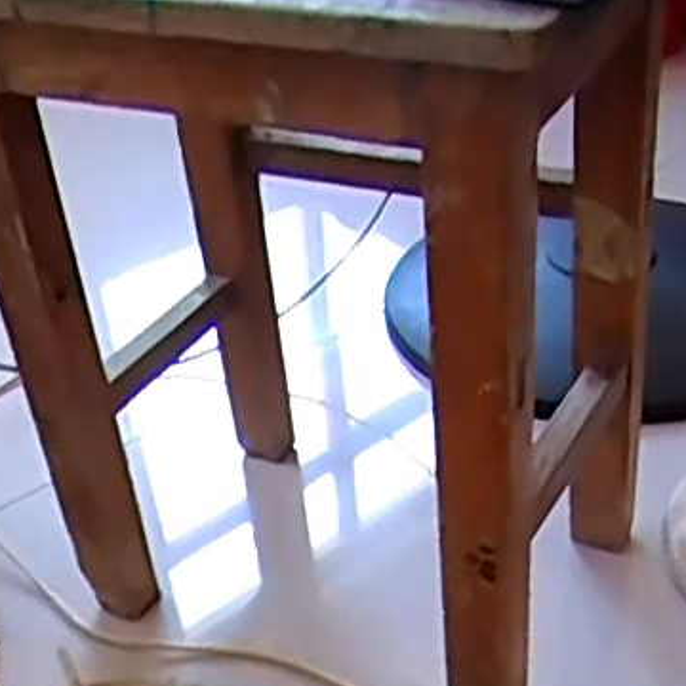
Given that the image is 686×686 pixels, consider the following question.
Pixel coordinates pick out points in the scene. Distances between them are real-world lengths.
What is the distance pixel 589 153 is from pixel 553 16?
0.804ft

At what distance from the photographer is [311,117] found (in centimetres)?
48.4

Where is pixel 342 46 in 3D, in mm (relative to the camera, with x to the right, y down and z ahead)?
(0, -114, 445)

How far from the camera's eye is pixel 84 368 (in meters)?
0.683

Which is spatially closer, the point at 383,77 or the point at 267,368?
the point at 383,77

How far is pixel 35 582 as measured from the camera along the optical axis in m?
0.836

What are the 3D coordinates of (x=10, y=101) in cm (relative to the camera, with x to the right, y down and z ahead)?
(-16.5, -11.9, 57.6)

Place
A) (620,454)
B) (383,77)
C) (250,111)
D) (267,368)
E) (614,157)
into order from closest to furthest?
(383,77) < (250,111) < (614,157) < (620,454) < (267,368)

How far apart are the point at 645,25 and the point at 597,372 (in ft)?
0.711

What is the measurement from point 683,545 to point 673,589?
0.109 ft

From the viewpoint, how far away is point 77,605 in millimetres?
808

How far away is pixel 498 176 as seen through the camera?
44.9 centimetres

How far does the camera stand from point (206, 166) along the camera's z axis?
0.783m

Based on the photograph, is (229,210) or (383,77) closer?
(383,77)

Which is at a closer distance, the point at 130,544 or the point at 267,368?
the point at 130,544

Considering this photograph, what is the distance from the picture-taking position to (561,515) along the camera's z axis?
2.660 ft

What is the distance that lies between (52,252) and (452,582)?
28.7 centimetres

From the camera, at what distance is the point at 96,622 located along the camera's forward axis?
0.801 metres

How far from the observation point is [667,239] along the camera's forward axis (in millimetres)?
1116

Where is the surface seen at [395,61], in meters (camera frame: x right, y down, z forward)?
(0.020, -0.108, 0.441)

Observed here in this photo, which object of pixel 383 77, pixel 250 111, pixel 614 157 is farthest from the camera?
pixel 614 157

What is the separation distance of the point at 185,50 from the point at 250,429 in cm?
46.5

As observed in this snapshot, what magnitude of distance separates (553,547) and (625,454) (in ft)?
0.328
